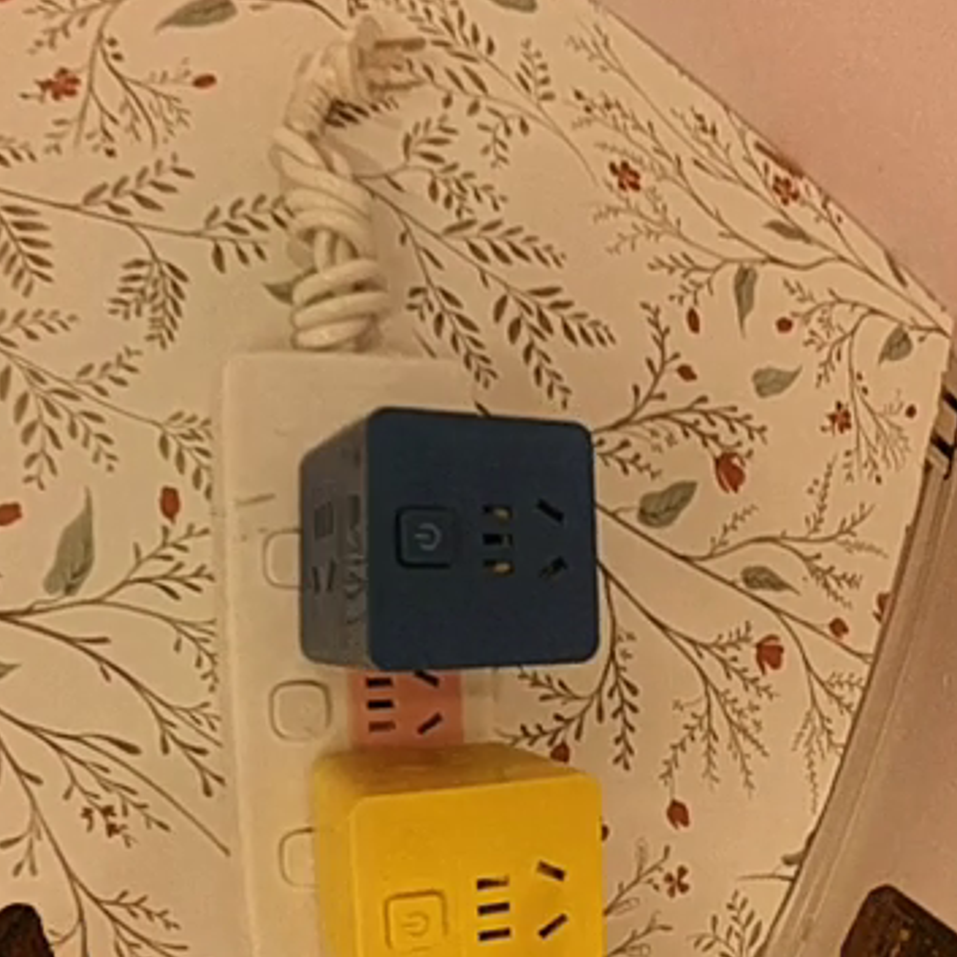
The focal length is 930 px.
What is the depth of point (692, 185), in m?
0.372
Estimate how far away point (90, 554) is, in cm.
26.1
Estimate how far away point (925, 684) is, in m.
0.413
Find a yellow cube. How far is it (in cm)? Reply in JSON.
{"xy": [454, 855], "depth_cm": 19.1}
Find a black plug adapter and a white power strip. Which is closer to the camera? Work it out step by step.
Black plug adapter: at (448, 524), depth ~ 20.4 cm
White power strip: at (286, 402), depth ~ 26.1 cm
Compare the depths: 20.4 < 26.1
Answer: black plug adapter
